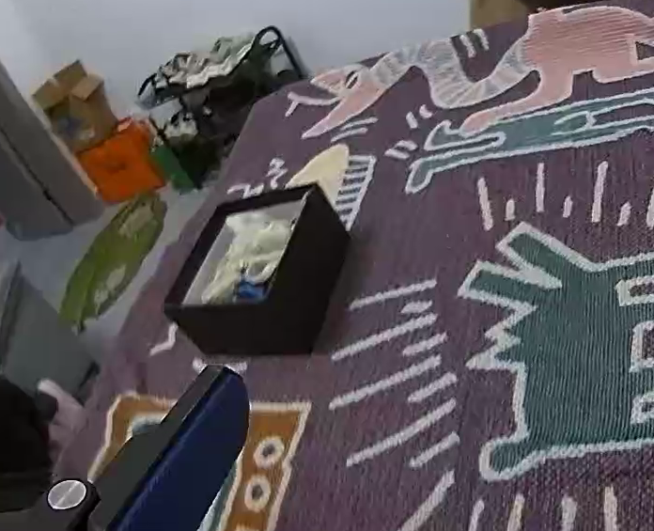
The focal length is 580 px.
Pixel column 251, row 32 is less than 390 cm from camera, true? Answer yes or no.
Yes
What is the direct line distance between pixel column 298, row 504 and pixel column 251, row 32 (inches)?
It comes to 79.0 in.
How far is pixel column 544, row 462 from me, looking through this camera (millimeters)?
262 mm from the camera.
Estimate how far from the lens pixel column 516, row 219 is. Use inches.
About 15.2 in from the camera.
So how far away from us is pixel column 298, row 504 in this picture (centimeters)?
32.0 cm, roughly.
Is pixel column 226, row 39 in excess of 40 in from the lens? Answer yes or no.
Yes
